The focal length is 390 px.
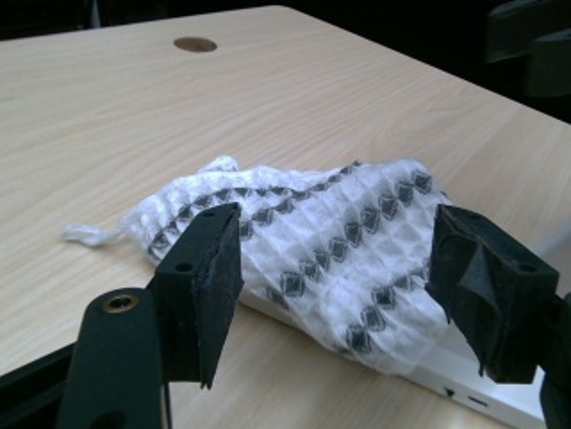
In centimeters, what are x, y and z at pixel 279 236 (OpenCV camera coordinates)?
(-0.3, 1.0, 17.2)

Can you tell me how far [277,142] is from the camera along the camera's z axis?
327mm

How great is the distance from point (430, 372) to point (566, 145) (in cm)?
37.9

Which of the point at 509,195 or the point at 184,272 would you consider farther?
the point at 509,195

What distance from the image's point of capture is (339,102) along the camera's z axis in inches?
15.90

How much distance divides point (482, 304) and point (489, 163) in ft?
1.071

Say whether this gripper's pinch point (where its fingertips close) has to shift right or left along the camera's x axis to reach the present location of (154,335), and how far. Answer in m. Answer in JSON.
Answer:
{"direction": "left", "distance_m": 0.035}

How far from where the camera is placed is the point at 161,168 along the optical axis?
0.907 ft

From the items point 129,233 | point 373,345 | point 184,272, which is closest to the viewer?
point 184,272

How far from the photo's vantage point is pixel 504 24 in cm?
17.4

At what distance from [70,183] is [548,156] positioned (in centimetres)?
43.5

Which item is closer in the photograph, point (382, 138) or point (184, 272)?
point (184, 272)

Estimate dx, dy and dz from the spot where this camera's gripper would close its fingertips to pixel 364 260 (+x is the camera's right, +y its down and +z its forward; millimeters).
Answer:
(21, 13, 63)

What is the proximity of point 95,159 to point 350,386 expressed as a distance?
0.221 metres

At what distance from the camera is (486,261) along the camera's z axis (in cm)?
7.7

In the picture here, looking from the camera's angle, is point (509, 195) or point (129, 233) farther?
point (509, 195)

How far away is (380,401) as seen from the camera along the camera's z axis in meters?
0.174

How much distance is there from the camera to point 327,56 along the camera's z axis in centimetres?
50.1

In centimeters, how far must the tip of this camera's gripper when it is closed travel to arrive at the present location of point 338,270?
6.0

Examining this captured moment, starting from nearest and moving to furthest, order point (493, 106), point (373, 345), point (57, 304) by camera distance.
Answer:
1. point (373, 345)
2. point (57, 304)
3. point (493, 106)

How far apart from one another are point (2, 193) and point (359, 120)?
292 millimetres

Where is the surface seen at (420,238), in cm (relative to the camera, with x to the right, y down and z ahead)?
(6.6, 1.2, 18.7)

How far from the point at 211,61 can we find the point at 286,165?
197mm

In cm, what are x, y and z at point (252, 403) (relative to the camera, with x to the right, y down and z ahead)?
(-1.4, 8.1, 16.6)

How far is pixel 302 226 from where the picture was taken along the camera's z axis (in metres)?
0.175

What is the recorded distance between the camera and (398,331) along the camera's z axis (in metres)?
0.153

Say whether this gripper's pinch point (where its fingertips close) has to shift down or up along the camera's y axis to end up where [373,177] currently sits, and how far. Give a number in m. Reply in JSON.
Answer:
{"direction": "up", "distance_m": 0.026}
